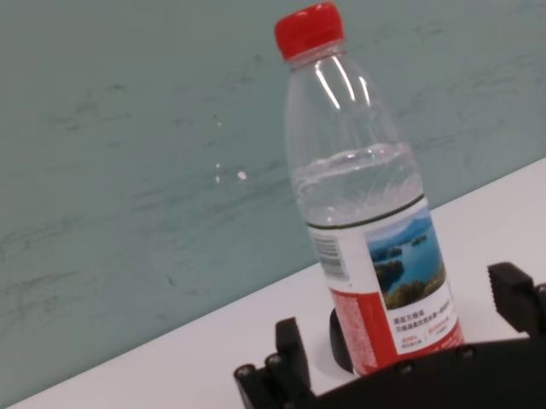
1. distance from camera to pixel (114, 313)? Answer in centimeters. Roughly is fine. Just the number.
50
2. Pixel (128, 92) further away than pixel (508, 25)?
no
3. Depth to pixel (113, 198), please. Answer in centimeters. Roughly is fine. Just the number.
49
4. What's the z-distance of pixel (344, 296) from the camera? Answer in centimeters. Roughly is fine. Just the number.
26
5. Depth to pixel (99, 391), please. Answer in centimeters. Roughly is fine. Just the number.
44
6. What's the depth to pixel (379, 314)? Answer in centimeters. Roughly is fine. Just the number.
25
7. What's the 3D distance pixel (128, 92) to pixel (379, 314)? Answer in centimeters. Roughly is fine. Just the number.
34
